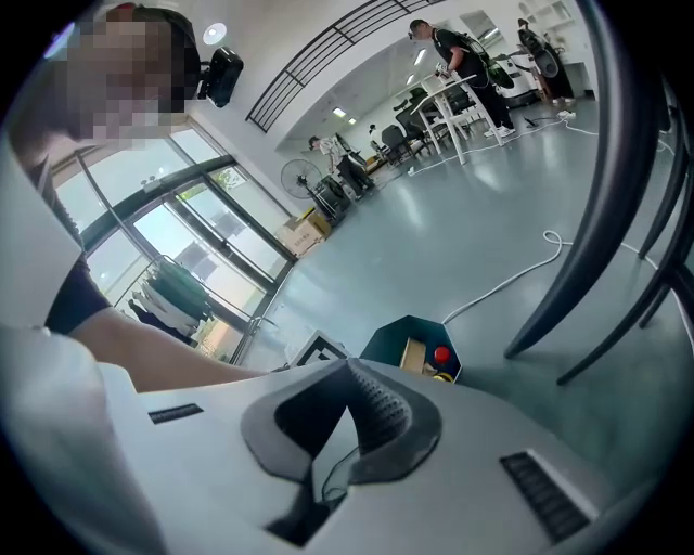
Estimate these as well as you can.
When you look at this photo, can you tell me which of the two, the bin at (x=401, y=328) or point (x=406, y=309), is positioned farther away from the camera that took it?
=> point (x=406, y=309)
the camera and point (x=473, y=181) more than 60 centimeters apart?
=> Yep.
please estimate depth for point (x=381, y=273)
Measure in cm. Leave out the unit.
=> 101.4
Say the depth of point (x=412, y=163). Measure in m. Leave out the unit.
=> 2.447
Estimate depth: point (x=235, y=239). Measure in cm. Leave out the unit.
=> 226.4
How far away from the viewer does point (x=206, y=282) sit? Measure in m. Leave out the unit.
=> 1.739
